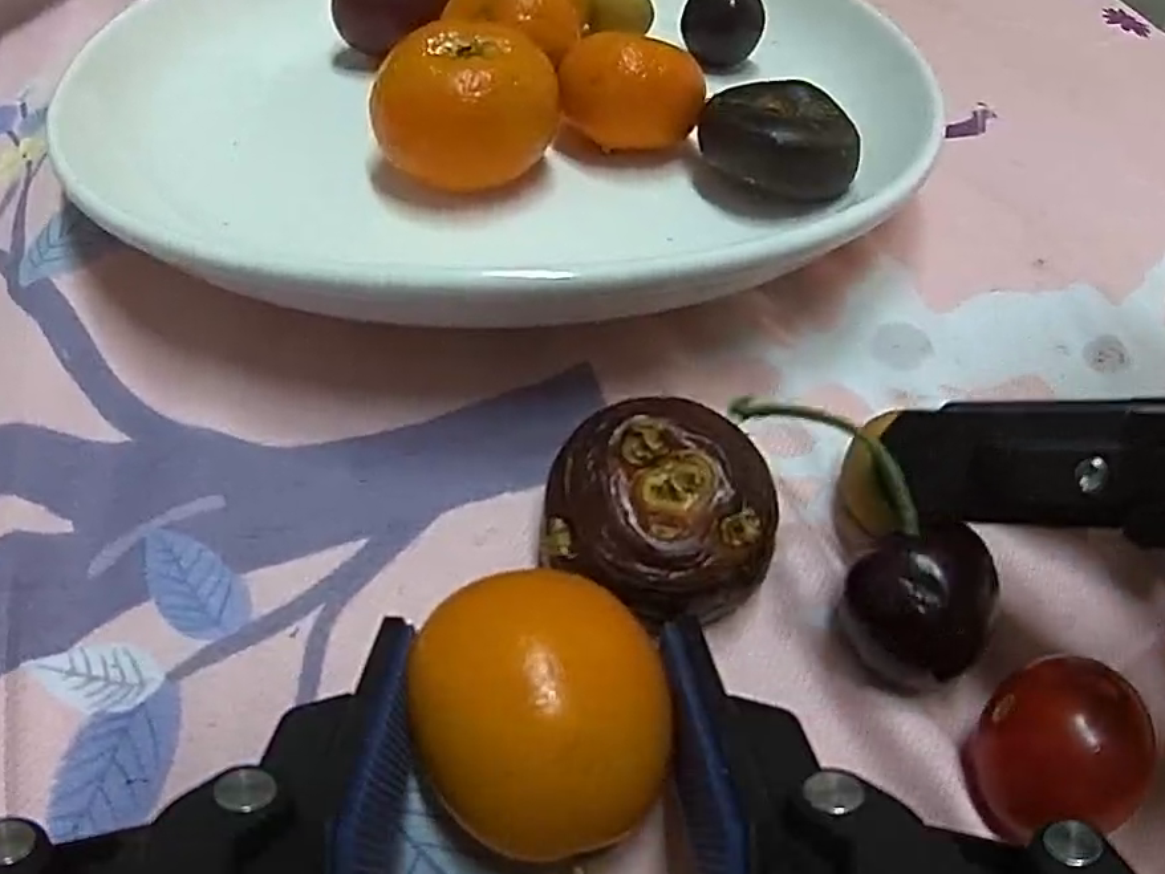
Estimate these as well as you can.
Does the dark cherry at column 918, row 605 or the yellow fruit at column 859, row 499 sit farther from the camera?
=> The yellow fruit
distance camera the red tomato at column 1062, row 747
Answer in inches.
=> 3.7 in
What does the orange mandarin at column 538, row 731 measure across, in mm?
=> 35 mm
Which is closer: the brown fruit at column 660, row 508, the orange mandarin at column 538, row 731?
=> The orange mandarin
